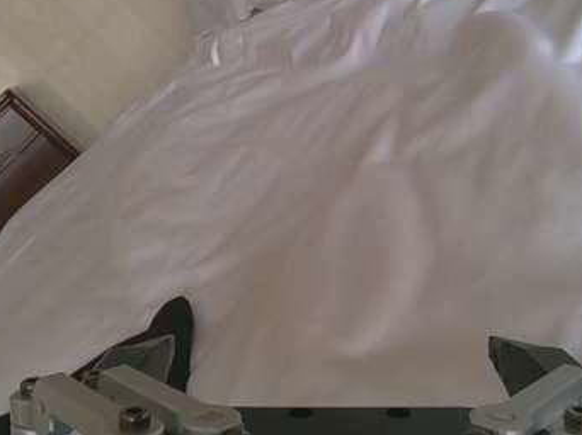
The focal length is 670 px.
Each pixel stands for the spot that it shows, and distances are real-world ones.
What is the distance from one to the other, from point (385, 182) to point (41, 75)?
321.5 cm

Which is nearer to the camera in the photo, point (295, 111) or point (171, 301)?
point (171, 301)

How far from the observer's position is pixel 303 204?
1.461 ft

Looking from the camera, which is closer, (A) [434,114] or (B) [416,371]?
(B) [416,371]

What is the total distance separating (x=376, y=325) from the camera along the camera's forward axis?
0.279 m

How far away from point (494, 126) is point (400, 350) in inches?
4.61

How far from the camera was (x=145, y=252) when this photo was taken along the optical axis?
598mm

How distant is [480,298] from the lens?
0.813 feet

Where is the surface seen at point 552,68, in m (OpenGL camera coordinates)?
(0.121, 0.069, -0.304)

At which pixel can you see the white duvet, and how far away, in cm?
[479,124], 31.9 cm

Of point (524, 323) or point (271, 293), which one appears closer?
point (524, 323)

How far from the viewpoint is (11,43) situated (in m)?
3.159

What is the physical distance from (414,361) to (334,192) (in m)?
0.153

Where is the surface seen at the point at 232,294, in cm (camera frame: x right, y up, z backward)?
(-3.8, -5.0, -43.3)

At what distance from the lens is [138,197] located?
28.26 inches

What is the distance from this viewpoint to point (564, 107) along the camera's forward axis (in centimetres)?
27.9

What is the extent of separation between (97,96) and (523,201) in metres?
3.301

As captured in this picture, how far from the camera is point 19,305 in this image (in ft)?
2.553
